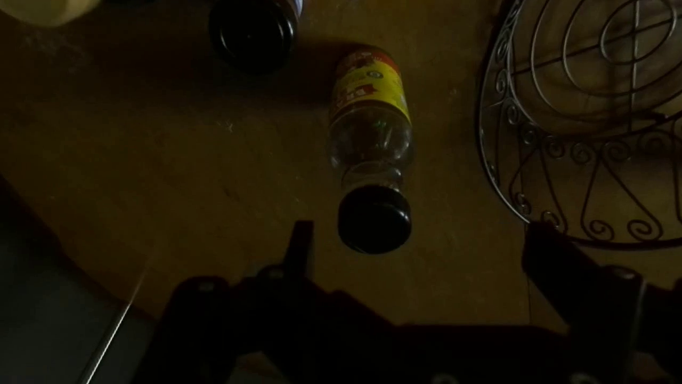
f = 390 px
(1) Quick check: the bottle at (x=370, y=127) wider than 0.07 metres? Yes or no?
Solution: no
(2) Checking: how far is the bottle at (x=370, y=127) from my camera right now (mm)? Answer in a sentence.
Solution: From where the picture was taken, the bottle at (x=370, y=127) is about 248 millimetres away.
